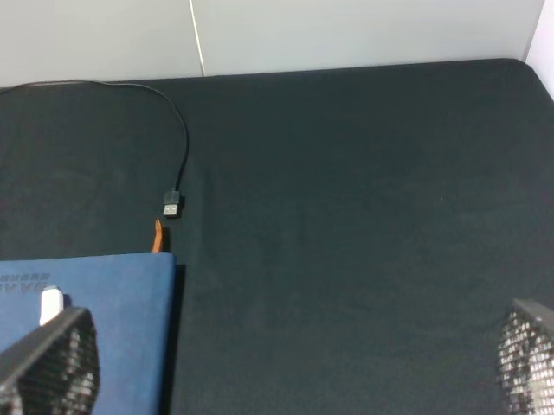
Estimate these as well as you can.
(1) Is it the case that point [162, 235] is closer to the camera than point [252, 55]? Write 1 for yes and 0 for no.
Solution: 1
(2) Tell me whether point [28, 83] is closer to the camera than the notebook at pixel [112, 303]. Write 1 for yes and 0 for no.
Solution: 0
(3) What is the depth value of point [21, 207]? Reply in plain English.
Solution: Somewhere near 20.5 in.
